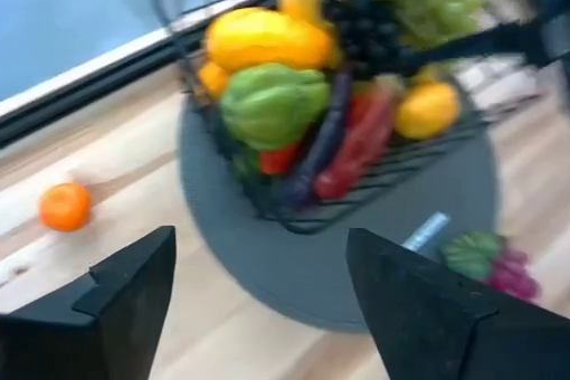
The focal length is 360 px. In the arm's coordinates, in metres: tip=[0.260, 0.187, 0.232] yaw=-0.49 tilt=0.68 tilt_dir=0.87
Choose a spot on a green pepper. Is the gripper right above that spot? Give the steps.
Green pepper: pixel (269, 104)
Spot straight below the gripper: (206, 283)
Gap right in the image ≈ 0.032 m
Gap up in the image ≈ 0.116 m
Image right, in the arm's axes = (cos(yaw), sin(yaw)) = (cos(-0.49), sin(-0.49)) = (0.882, -0.471)
Image up, in the arm's axes = (-sin(yaw), cos(yaw)) = (0.471, 0.882)
Move = gap right × image right + gap up × image up = 0.032 × (0.882, -0.471) + 0.116 × (0.471, 0.882) = (0.083, 0.087) m
New position = tip + move = (0.260, 0.187) + (0.083, 0.087) = (0.343, 0.274) m
Distance to move = √(0.083² + 0.087²) = 0.120 m
Lined up (within 0.02 m)? 0.120 ≥ 0.02, so no
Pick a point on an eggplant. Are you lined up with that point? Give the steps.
Eggplant: pixel (320, 143)
Spot straight below the gripper: (206, 283)
Gap right in the image ≈ 0.084 m
Gap up in the image ≈ 0.107 m
Image right, in the arm's axes = (cos(yaw), sin(yaw)) = (cos(-0.49), sin(-0.49)) = (0.882, -0.471)
Image up, in the arm's axes = (-sin(yaw), cos(yaw)) = (0.471, 0.882)
Move = gap right × image right + gap up × image up = 0.084 × (0.882, -0.471) + 0.107 × (0.471, 0.882) = (0.124, 0.055) m
New position = tip + move = (0.260, 0.187) + (0.124, 0.055) = (0.384, 0.242) m
Distance to move = √(0.124² + 0.055²) = 0.136 m
Lined up (within 0.02 m)? 0.136 ≥ 0.02, so no
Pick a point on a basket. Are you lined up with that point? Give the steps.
Basket: pixel (324, 89)
Spot straight below the gripper: (206, 283)
Gap right in the image ≈ 0.091 m
Gap up in the image ≈ 0.155 m
Image right, in the arm's axes = (cos(yaw), sin(yaw)) = (cos(-0.49), sin(-0.49)) = (0.882, -0.471)
Image up, in the arm's axes = (-sin(yaw), cos(yaw)) = (0.471, 0.882)
Move = gap right × image right + gap up × image up = 0.091 × (0.882, -0.471) + 0.155 × (0.471, 0.882) = (0.153, 0.094) m
New position = tip + move = (0.260, 0.187) + (0.153, 0.094) = (0.413, 0.281) m
Distance to move = √(0.153² + 0.094²) = 0.180 m
Lined up (within 0.02 m)? 0.180 ≥ 0.02, so no
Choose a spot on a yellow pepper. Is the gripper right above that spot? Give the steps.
Yellow pepper: pixel (260, 39)
Spot straight below the gripper: (206, 283)
Gap right in the image ≈ 0.033 m
Gap up in the image ≈ 0.192 m
Image right, in the arm's axes = (cos(yaw), sin(yaw)) = (cos(-0.49), sin(-0.49)) = (0.882, -0.471)
Image up, in the arm's axes = (-sin(yaw), cos(yaw)) = (0.471, 0.882)
Move = gap right × image right + gap up × image up = 0.033 × (0.882, -0.471) + 0.192 × (0.471, 0.882) = (0.120, 0.154) m
New position = tip + move = (0.260, 0.187) + (0.120, 0.154) = (0.380, 0.341) m
Distance to move = √(0.120² + 0.154²) = 0.195 m
Lined up (within 0.02 m)? 0.195 ≥ 0.02, so no
